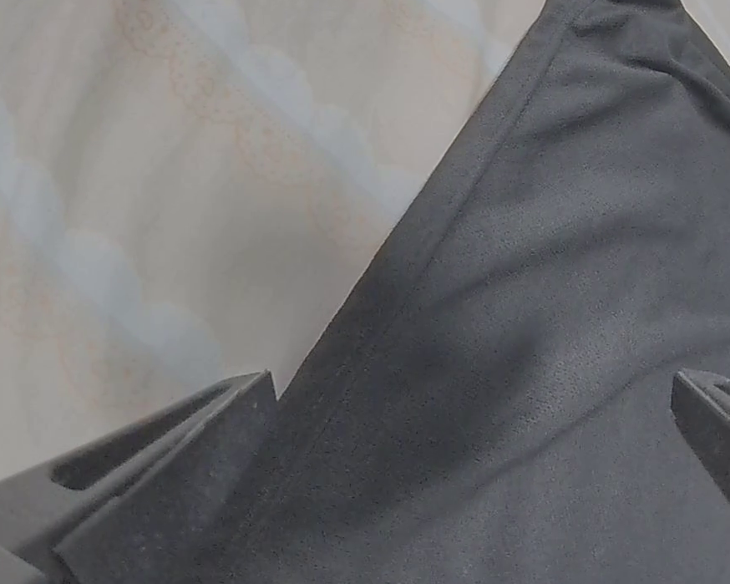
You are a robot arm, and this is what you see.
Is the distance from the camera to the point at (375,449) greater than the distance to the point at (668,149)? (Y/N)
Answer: N.
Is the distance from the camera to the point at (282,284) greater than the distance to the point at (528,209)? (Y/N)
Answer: N.
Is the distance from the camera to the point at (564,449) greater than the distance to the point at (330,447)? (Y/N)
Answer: Y.
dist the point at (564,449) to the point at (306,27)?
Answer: Roughly 181 millimeters.
